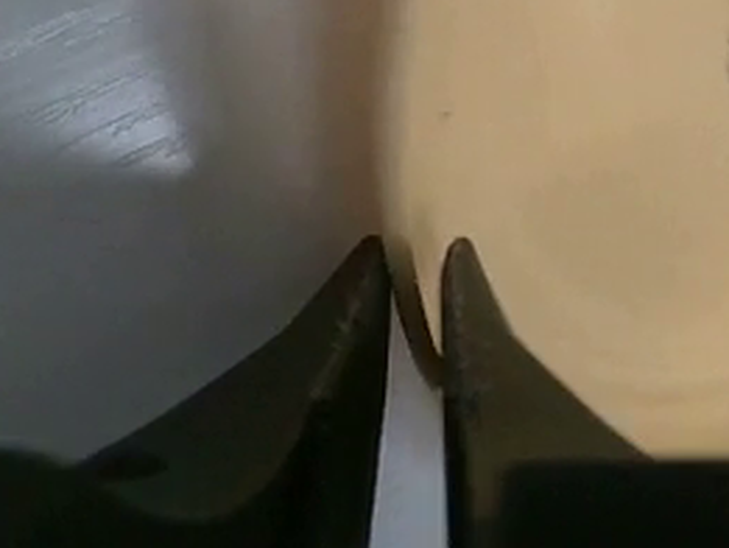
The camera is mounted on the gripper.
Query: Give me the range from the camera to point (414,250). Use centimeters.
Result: 15.4 cm
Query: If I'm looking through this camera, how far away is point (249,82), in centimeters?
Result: 13.2 cm
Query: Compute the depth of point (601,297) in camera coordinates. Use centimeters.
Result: 17.9 cm
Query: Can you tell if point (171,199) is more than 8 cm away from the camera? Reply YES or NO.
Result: YES
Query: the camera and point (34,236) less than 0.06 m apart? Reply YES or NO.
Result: NO
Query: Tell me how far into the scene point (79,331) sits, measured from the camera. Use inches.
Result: 5.1 in
